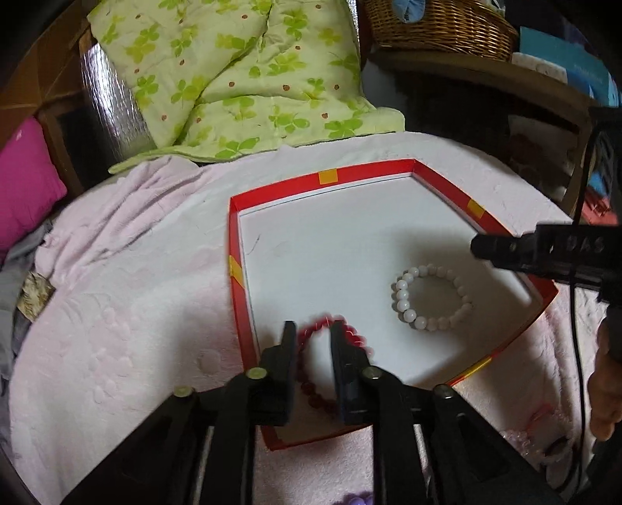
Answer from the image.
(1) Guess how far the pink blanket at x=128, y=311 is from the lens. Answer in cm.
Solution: approx. 20.5 centimetres
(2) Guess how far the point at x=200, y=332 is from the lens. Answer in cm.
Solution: approx. 18.4 centimetres
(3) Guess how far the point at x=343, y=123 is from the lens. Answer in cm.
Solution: approx. 49.6 centimetres
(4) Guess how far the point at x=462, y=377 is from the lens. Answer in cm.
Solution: approx. 10.6 centimetres
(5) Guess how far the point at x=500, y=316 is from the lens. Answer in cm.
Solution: approx. 15.2 centimetres
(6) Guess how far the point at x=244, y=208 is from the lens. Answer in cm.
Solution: approx. 28.1 centimetres
